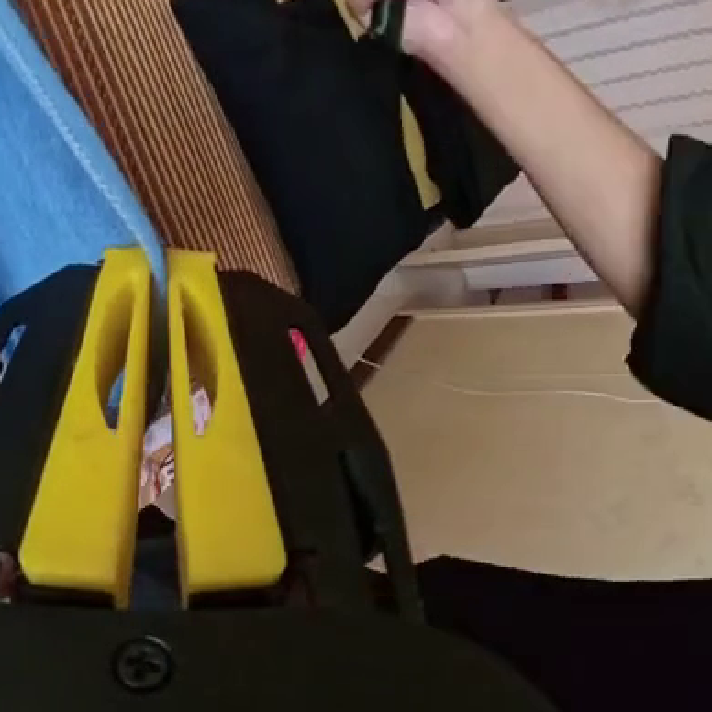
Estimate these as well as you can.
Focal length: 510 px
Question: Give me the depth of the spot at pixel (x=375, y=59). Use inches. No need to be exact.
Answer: 19

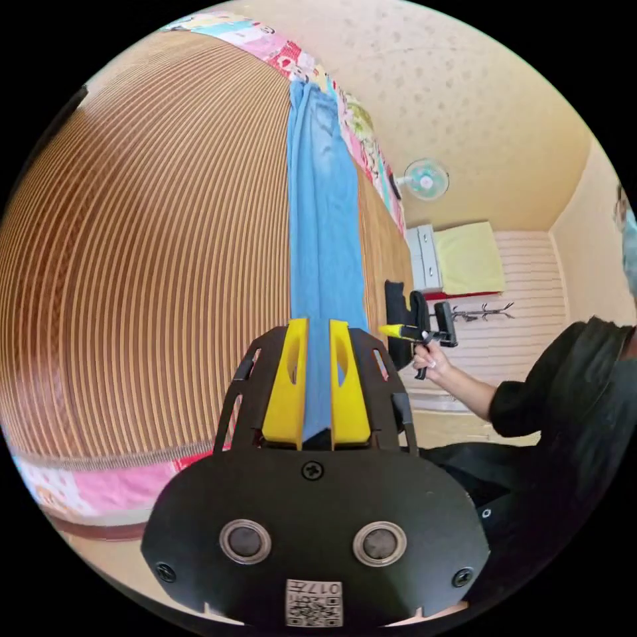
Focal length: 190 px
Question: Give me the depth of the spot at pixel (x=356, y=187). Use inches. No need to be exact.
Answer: 19

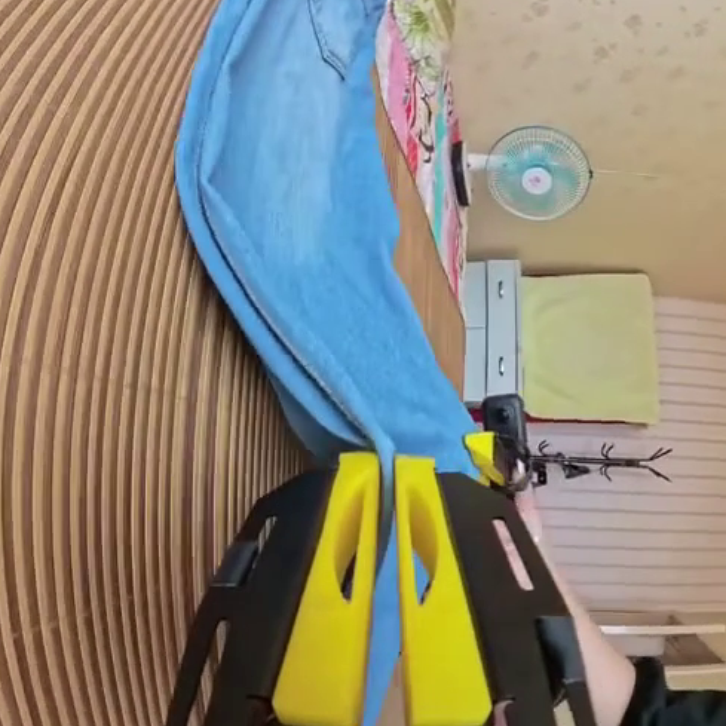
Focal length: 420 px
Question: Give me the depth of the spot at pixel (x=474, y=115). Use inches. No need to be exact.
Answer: 55

